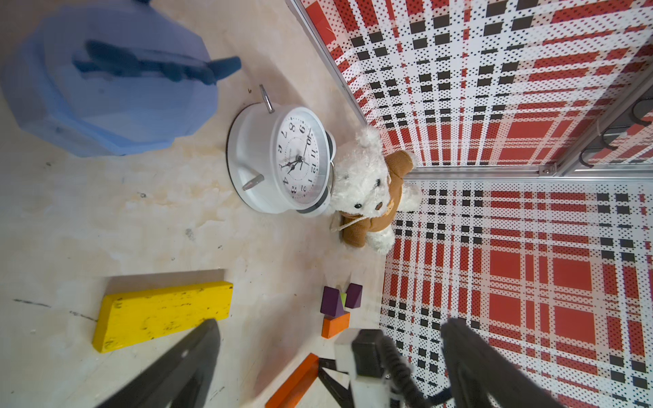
Quick one: is the yellow block located at (x=139, y=316) under 50mm wide? Return a boolean.
=> true
Give me the range from the camera to the orange bar located at (x=291, y=391). Give it in millimeters.
=> 272
